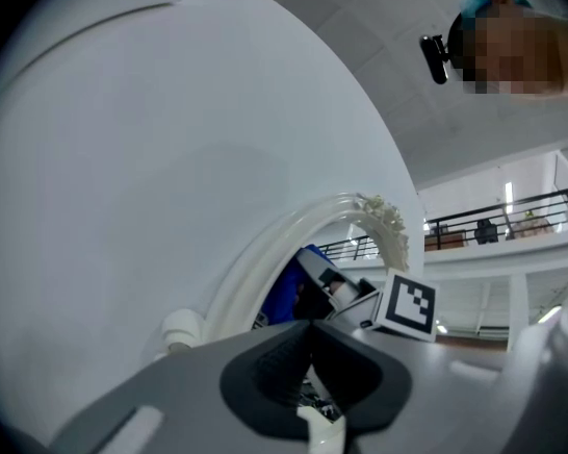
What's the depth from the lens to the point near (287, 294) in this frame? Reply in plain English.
201 millimetres or so.
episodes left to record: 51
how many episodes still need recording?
51 episodes
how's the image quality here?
Evenly lit but a bit soft, with fisheye distortion
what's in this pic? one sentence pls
A fisheye wrist-camera view of a dark gripper in front of an ornate white-framed mirror on a white surface, with a large indoor space behind.
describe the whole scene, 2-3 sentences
A dark two-part gripper reaches in from the bottom towards a white surface with an ornate, curved white mirror frame. The mirror reflects something blue and a black and white square marker sits by its right edge. Behind is a bright hall with an upper level and black railing, and a person with a blurred-out face is partly visible at top right.
